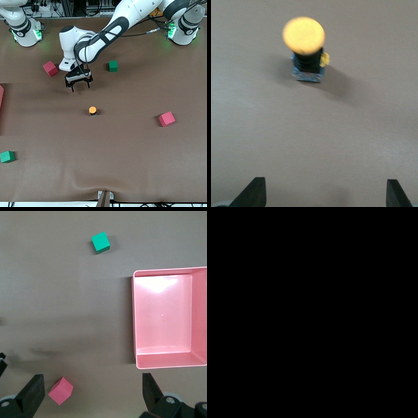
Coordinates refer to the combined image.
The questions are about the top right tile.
Prompt: Right or left: which way to slide the gripper toward the button at (306, 47)? Format: JSON
Response: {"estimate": "left"}

Prompt: Measured only along the gripper's pointing direction, how far away from the fingertips is the button at (306, 47), in metres? Format: JSON
Response: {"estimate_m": 0.034}

Prompt: Please report the up or down distance, in the wrist camera image, between the gripper's pointing line and the button at (306, 47). Use metres. Format: JSON Use signs: + is up.
Response: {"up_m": 0.120}

